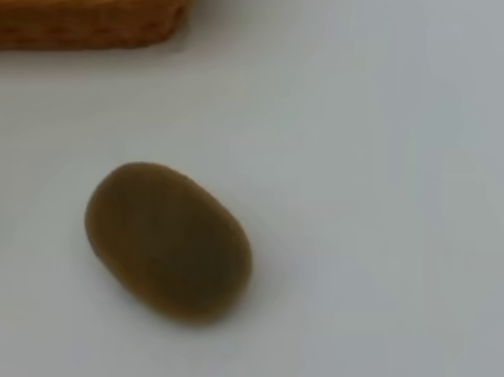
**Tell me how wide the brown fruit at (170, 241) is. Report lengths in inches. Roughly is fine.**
Approx. 2 in.

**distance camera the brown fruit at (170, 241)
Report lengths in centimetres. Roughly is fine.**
Approx. 42 cm.

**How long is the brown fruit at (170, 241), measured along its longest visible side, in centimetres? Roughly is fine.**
Approx. 8 cm.

